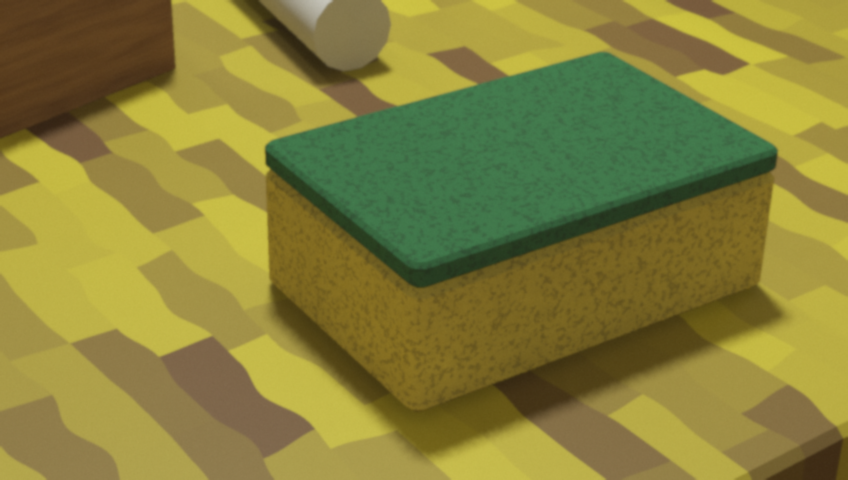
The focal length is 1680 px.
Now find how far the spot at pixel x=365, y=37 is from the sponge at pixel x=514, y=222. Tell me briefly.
It comes to 16.1 cm.
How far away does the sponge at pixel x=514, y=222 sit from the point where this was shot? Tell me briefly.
It's about 34.5 cm away.
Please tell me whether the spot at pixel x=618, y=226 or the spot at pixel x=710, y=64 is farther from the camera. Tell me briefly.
The spot at pixel x=710, y=64 is deeper.
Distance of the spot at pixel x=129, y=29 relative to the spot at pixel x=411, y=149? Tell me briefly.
13.7 cm or so.
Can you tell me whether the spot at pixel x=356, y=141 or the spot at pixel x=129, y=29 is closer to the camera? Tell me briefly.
The spot at pixel x=356, y=141.
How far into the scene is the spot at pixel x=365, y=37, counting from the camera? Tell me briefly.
I'd say 49.1 cm.
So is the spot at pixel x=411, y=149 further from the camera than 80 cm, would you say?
no
